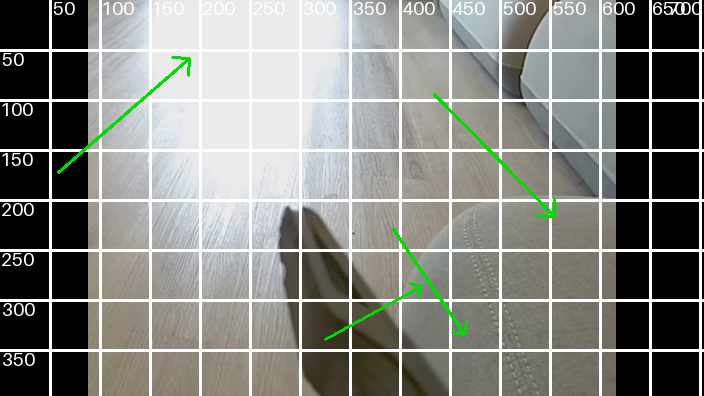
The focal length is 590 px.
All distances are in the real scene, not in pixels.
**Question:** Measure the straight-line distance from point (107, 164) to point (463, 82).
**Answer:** About 123 cm

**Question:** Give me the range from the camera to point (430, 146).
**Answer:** About 158 cm

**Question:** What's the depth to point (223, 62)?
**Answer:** About 208 cm

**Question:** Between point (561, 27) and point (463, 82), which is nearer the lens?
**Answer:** Point (561, 27)

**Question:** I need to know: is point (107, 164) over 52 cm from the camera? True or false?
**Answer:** True

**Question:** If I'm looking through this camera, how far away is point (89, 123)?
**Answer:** About 148 cm

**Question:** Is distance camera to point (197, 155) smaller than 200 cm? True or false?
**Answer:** True

